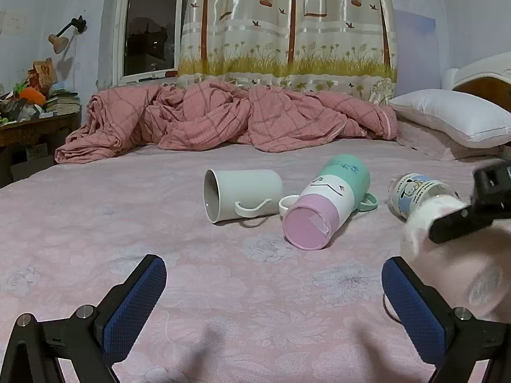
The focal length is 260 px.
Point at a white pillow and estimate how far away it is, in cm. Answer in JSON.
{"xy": [461, 115], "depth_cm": 73.0}
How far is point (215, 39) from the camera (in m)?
1.207
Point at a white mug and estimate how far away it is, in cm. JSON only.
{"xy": [242, 197], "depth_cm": 36.7}
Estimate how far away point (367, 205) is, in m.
0.408
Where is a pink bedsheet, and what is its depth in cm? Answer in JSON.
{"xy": [232, 322], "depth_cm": 18.7}
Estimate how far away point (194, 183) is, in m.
0.567
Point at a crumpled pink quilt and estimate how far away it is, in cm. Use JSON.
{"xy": [223, 118], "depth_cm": 100.0}
